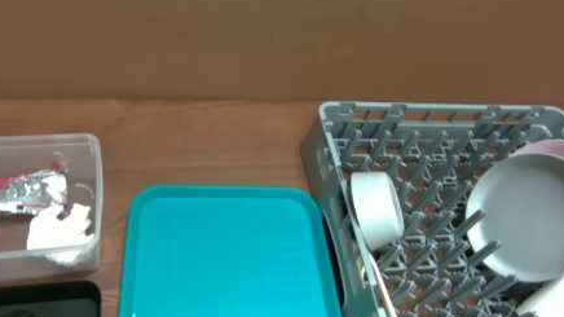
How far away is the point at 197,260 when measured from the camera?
0.604m

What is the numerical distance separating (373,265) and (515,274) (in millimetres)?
221

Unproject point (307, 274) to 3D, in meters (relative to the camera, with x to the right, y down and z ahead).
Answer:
(0.037, 0.175, 0.628)

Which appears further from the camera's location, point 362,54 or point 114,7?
point 362,54

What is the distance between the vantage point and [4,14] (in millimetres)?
625

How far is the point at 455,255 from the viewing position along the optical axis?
666 millimetres

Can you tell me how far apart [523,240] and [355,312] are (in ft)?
0.918

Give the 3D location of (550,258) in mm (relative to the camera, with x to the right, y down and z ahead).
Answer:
(367, 138, 604)

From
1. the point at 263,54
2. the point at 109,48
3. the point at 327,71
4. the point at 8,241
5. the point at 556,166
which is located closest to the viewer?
the point at 8,241

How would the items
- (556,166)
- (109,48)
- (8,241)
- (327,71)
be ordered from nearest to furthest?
(8,241), (556,166), (109,48), (327,71)

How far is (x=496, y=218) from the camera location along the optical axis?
68.1 cm

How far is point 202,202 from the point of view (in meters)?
0.669

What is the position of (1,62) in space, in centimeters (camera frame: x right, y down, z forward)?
(-48.1, -16.6, 68.4)

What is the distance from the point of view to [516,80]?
0.944m

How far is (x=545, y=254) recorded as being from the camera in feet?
2.007

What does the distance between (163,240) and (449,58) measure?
641 millimetres

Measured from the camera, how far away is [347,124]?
770mm

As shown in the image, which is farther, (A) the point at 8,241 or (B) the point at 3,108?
(B) the point at 3,108

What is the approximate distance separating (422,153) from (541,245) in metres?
0.267

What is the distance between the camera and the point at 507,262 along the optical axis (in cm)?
64.6

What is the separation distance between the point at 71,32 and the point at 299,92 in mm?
429

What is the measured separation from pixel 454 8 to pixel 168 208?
0.595 metres

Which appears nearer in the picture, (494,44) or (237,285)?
(237,285)
